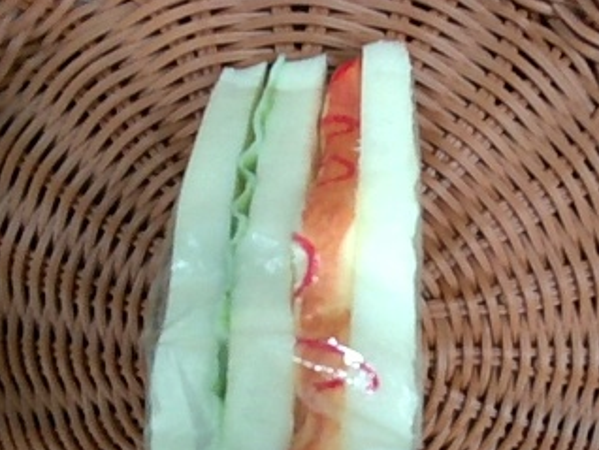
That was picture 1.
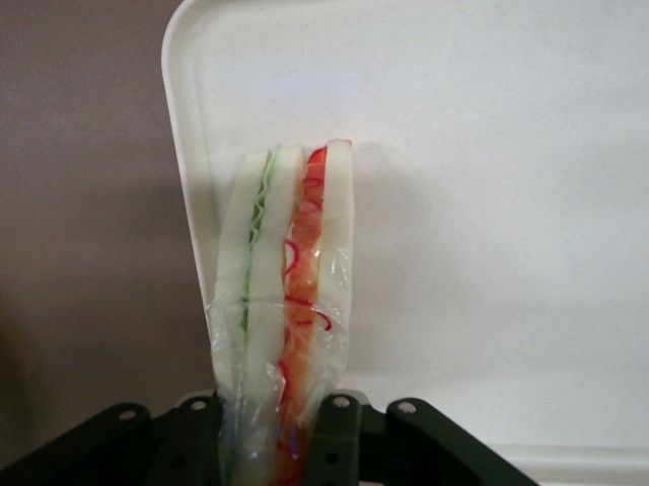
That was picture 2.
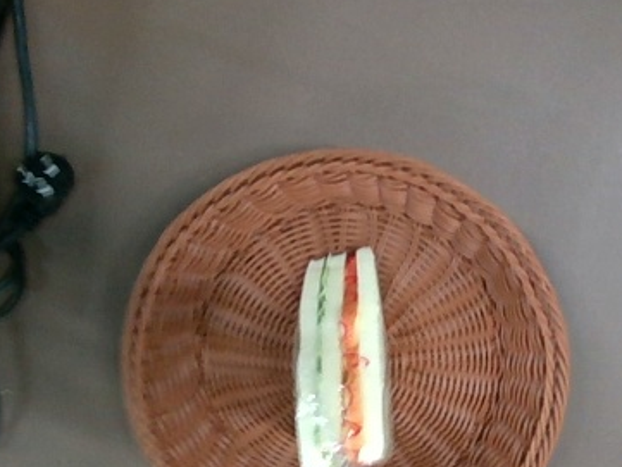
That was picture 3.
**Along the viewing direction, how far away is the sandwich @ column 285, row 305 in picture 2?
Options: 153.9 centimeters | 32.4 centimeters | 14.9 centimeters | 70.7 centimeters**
14.9 centimeters

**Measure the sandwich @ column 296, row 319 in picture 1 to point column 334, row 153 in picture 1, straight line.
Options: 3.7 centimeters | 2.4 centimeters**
3.7 centimeters

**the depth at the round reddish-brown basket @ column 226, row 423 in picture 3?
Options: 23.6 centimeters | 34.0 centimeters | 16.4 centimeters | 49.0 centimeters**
49.0 centimeters

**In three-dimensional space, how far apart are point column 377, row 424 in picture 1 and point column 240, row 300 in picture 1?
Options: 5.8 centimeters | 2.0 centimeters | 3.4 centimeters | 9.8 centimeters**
3.4 centimeters

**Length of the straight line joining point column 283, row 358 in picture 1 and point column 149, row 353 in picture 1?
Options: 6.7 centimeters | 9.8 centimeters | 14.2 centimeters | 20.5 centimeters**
9.8 centimeters

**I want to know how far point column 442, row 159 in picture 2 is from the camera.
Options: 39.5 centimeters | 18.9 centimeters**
18.9 centimeters

